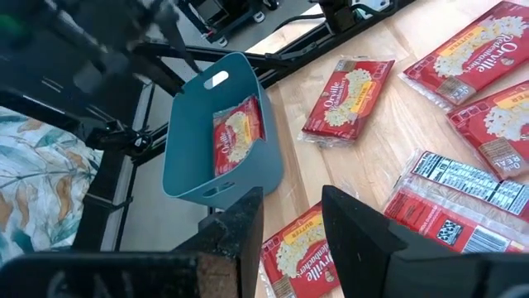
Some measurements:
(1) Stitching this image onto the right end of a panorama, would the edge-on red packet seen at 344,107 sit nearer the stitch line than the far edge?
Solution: No.
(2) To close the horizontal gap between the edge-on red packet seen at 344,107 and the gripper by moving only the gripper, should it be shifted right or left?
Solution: Right.
